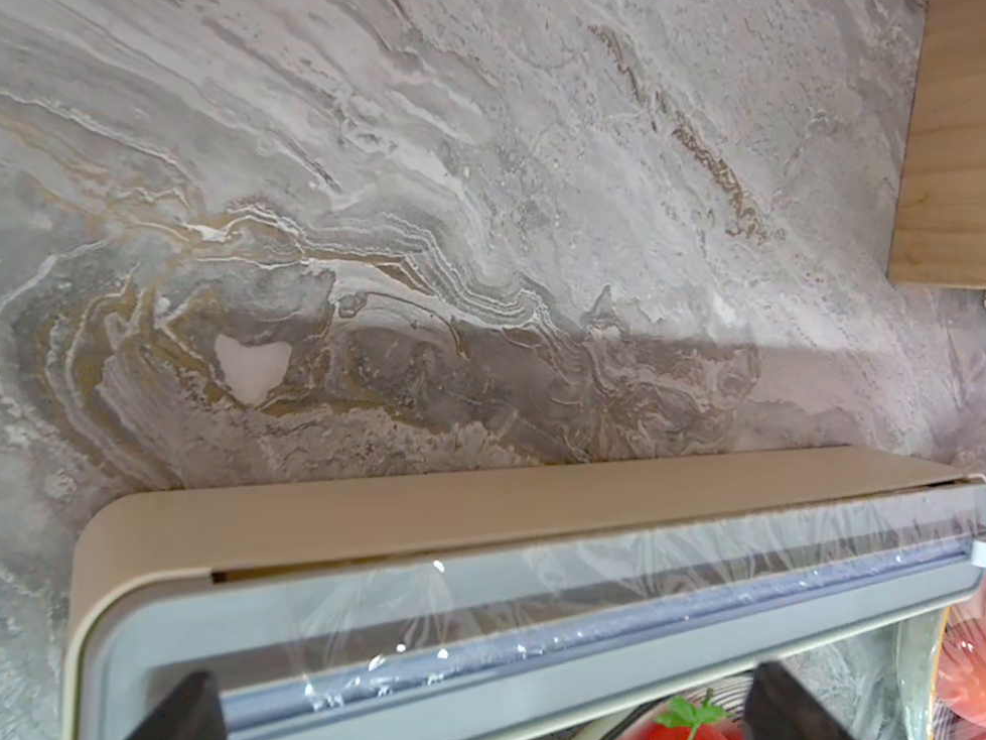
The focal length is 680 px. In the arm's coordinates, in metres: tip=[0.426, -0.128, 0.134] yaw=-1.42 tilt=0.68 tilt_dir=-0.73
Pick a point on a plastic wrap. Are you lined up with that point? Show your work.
Plastic wrap: pixel (391, 666)
Going straight down, the gripper lands at: (324, 532)
Offset right in the image ≈ 0.011 m
Offset up in the image ≈ -0.027 m
Image right, in the arm's axes = (cos(yaw), sin(yaw)) = (cos(-1.42), sin(-1.42)) = (0.150, -0.989)
Image up, in the arm's axes = (-sin(yaw), cos(yaw)) = (0.989, 0.150)
Move = offset right × image right + offset up × image up = 0.011 × (0.150, -0.989) + (-0.027) × (0.989, 0.150) = (-0.025, -0.015) m
New position = tip + move = (0.426, -0.128) + (-0.025, -0.015) = (0.401, -0.143) m
Length of the move = √((-0.025)² + (-0.015)²) = 0.029 m
Lined up (within 0.02 m)? 0.029 ≥ 0.02, so no
